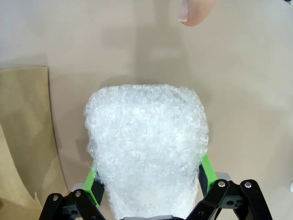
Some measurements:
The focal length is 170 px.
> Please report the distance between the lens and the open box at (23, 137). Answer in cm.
about 11.3 centimeters
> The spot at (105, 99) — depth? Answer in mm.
about 104 millimeters
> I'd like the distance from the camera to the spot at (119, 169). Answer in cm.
about 11.0 centimeters
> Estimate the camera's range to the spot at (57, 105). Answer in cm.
about 16.4 centimeters
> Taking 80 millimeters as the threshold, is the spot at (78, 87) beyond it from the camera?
yes
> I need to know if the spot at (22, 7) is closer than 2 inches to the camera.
no
